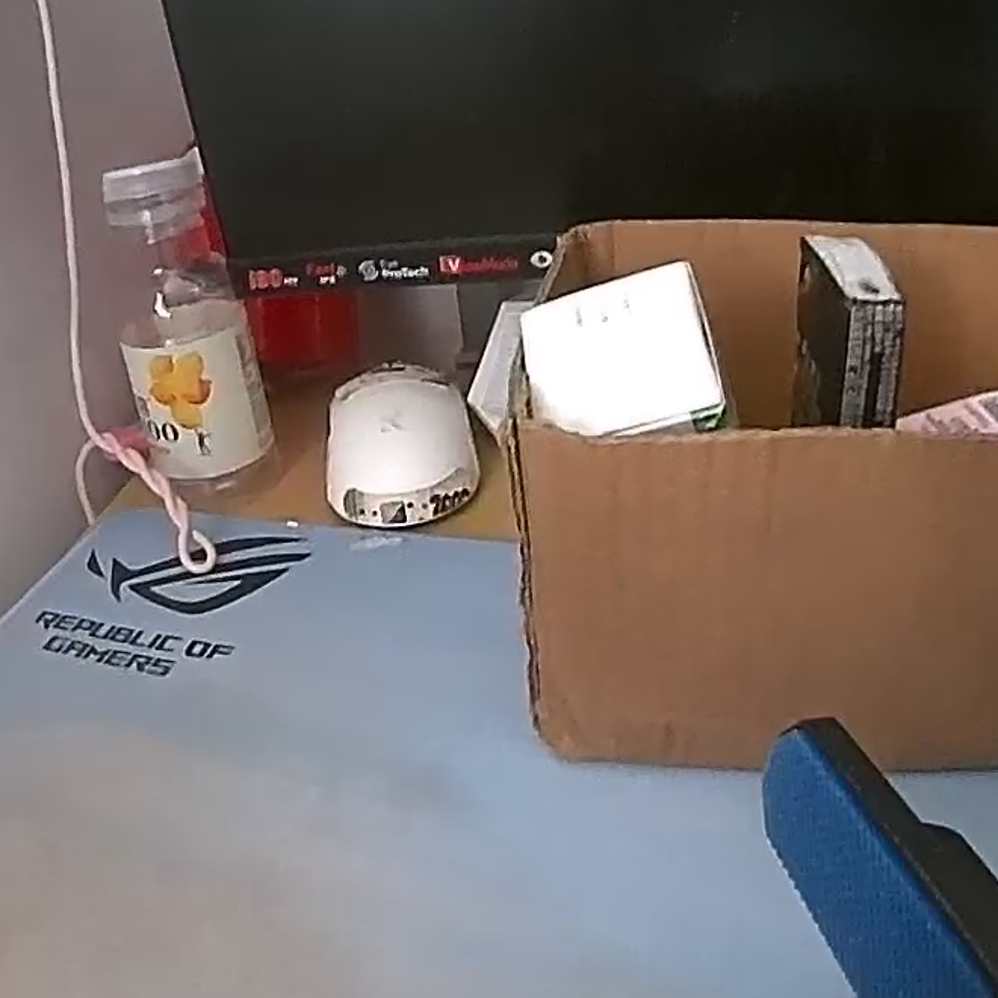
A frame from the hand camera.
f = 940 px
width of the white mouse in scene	6.0 centimeters.
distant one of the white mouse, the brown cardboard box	The white mouse.
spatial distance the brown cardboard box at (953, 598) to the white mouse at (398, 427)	23.4 centimeters.
